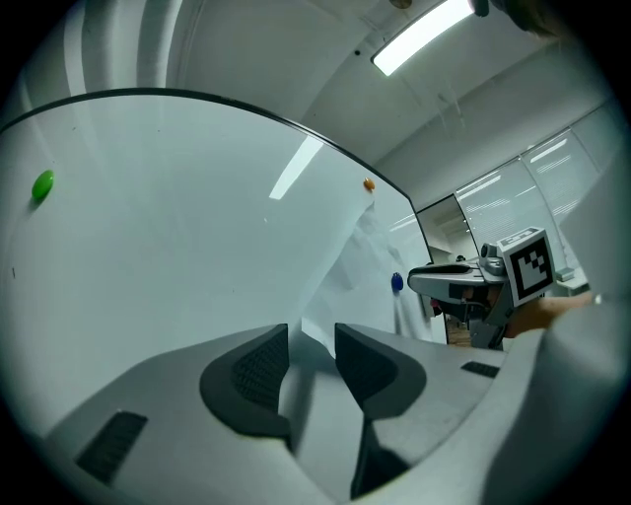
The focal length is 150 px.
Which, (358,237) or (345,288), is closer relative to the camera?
(345,288)

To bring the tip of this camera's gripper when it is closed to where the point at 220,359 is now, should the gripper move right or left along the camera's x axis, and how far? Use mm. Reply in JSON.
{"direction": "left", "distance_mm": 55}

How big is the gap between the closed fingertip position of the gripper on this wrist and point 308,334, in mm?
21

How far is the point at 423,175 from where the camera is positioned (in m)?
1.833

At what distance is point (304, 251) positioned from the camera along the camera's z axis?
0.470 ft

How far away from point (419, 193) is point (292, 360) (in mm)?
2635

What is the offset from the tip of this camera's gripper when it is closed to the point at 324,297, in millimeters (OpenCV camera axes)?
(0, -11, 29)

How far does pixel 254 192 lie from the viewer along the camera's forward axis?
13.1 centimetres

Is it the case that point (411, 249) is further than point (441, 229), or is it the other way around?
point (441, 229)

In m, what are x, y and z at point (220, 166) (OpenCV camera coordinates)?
(-0.092, -0.084, 0.117)

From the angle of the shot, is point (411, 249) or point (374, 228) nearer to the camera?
point (374, 228)

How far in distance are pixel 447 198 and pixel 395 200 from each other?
2209mm

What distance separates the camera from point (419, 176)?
1.888 m

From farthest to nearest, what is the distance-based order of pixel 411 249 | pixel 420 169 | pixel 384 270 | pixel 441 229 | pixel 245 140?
pixel 441 229 > pixel 420 169 > pixel 411 249 > pixel 384 270 > pixel 245 140

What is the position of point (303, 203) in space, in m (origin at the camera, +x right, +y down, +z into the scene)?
(-0.015, -0.056, 0.162)

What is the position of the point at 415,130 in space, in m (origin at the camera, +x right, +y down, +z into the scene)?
(1.551, -1.912, 1.668)

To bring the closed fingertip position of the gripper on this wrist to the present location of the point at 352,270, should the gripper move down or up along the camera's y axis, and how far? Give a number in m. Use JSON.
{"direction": "up", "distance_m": 0.032}

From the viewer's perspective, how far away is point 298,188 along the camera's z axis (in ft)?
0.544

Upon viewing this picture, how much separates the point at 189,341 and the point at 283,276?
0.275 feet

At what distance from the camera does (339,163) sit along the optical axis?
9.84 inches

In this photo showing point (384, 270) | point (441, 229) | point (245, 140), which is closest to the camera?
point (245, 140)

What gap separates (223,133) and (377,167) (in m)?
3.011

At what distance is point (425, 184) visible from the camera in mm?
1838

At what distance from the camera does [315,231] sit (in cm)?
16.0

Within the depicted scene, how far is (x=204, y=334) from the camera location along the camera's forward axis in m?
0.076

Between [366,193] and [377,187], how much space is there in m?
0.076

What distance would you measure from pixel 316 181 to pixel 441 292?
0.220 m
